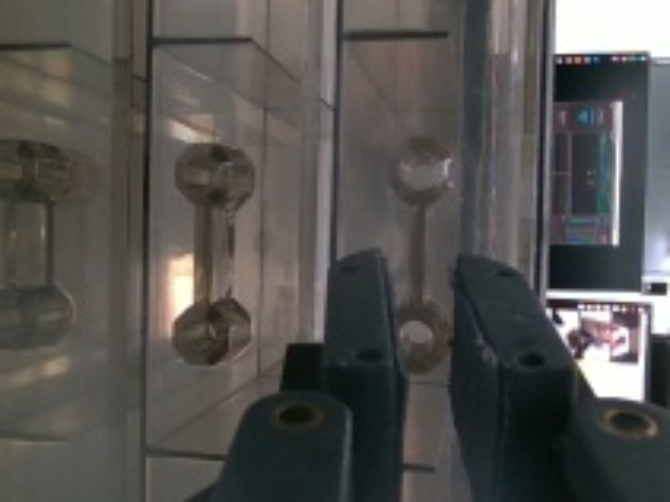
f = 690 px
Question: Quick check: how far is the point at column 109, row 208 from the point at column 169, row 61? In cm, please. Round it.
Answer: 3 cm

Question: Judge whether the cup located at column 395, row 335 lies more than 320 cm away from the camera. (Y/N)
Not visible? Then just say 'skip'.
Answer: skip

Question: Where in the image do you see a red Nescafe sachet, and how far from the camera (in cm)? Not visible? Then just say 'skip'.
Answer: skip

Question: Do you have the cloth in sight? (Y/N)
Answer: N

